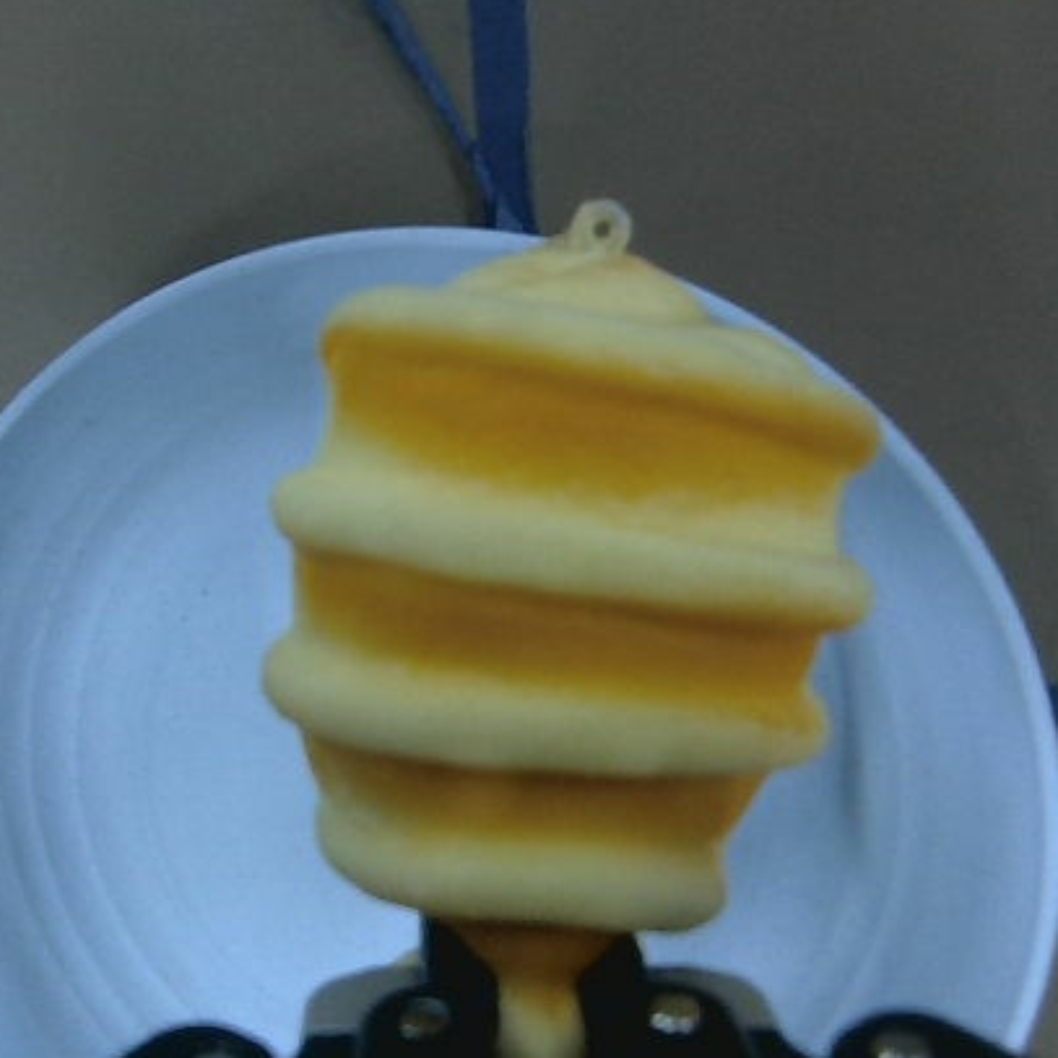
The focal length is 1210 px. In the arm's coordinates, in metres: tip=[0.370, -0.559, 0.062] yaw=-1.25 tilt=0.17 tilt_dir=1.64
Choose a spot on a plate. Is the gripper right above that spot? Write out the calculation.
Plate: at (84, 716)
Spot straight below the gripper: (512, 918)
Offset right in the picture ≈ -0.088 m
Offset up in the picture ≈ 0.010 m
Picture right, in the arm's axes = (cos(yaw), sin(yaw)) = (cos(-1.25), sin(-1.25)) = (0.315, -0.949)
Picture up, in the arm's axes = (-sin(yaw), cos(yaw)) = (0.949, 0.315)
Move = offset right × picture right + offset up × picture up = -0.088 × (0.315, -0.949) + 0.010 × (0.949, 0.315) = (-0.018, 0.087) m
Goal = tip + move = (0.370, -0.559) + (-0.018, 0.087) = (0.352, -0.472) m
Distance to move = √((-0.018)² + 0.087²) = 0.089 m
Lined up (within 0.02 m)? 0.089 ≥ 0.02, so no
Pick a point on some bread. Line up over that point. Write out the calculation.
Bread: at (573, 617)
Spot straight below the gripper: (512, 918)
Offset right in the picture ≈ 0.009 m
Offset up in the picture ≈ 0.047 m
Picture right, in the arm's axes = (cos(yaw), sin(yaw)) = (cos(-1.25), sin(-1.25)) = (0.315, -0.949)
Picture up, in the arm's axes = (-sin(yaw), cos(yaw)) = (0.949, 0.315)
Move = offset right × picture right + offset up × picture up = 0.009 × (0.315, -0.949) + 0.047 × (0.949, 0.315) = (0.047, 0.006) m
Goal = tip + move = (0.370, -0.559) + (0.047, 0.006) = (0.417, -0.553) m
Distance to move = √(0.047² + 0.006²) = 0.047 m
Lined up already (within 0.02 m)? 0.047 ≥ 0.02, so no
